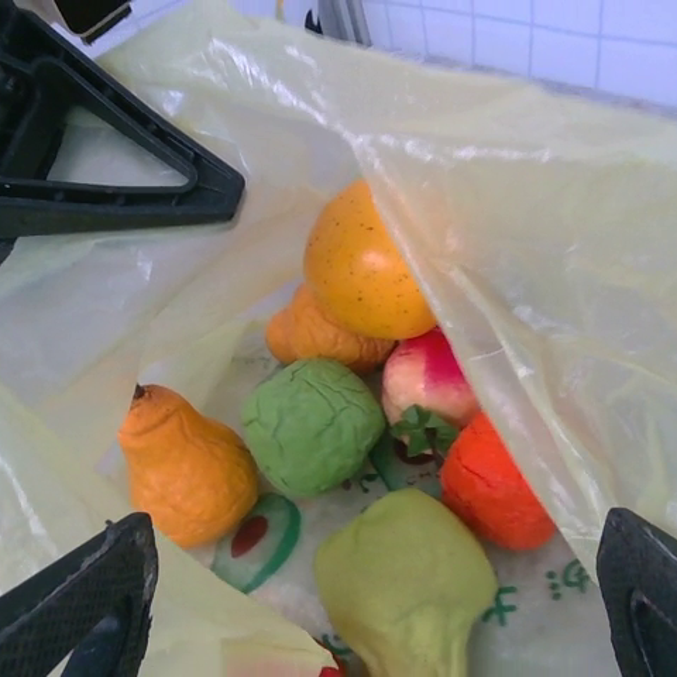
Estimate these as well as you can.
Reading the image from its top edge downward, does the orange pear at 186,467 come before the yellow-green pear at 405,577? yes
Counting pixel columns from the left edge, does the orange pear at 186,467 sit in a lower-numbered column than the yellow-green pear at 405,577? yes
Does a tool sliding straight from the yellow-green pear at 405,577 to the orange pear at 186,467 move toward the image's right edge? no
